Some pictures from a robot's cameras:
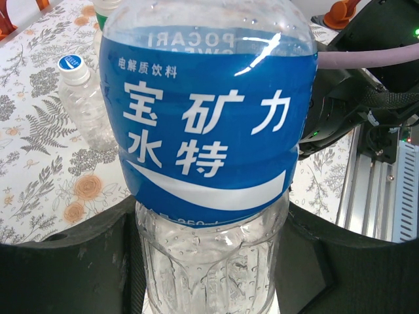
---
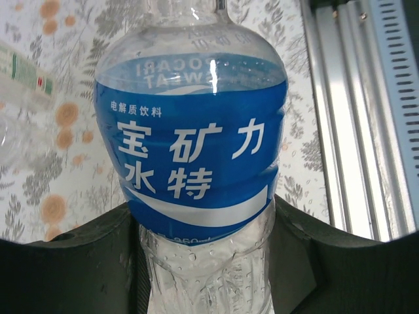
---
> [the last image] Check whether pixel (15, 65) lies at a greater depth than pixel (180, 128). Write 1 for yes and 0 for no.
1
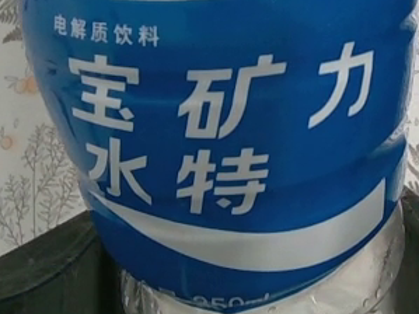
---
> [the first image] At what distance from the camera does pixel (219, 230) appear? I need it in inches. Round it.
Maybe 3 inches.
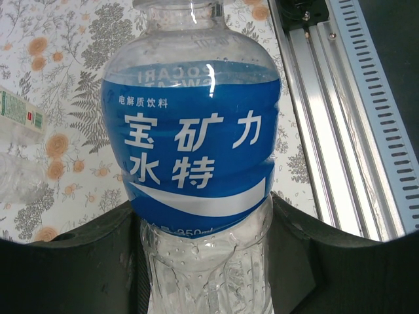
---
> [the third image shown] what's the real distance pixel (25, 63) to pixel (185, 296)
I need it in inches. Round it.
Approximately 13 inches.
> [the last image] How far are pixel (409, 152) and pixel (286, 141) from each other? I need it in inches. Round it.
Just about 6 inches.
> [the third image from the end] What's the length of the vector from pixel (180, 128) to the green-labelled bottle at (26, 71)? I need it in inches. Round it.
16 inches or so.
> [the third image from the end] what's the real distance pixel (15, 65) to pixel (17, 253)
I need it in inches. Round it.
It's about 16 inches.
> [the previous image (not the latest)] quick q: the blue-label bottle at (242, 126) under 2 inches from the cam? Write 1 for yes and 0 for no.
0
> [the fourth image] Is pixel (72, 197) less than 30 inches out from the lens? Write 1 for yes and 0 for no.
1
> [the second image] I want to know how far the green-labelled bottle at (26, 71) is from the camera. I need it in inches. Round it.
The green-labelled bottle at (26, 71) sits about 14 inches away.
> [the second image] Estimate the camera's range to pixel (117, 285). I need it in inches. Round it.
Estimated at 3 inches.
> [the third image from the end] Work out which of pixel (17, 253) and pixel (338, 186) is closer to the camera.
pixel (17, 253)
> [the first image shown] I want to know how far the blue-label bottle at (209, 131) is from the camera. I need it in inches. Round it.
The camera is 2 inches from the blue-label bottle at (209, 131).
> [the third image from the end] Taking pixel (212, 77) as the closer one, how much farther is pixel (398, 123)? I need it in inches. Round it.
Estimated 10 inches.
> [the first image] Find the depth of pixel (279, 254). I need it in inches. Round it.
4 inches.
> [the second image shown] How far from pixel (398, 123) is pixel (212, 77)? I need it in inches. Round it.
It comes to 14 inches.
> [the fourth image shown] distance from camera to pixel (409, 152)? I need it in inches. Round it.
That's 13 inches.
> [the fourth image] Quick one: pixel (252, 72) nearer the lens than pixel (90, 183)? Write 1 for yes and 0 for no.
1
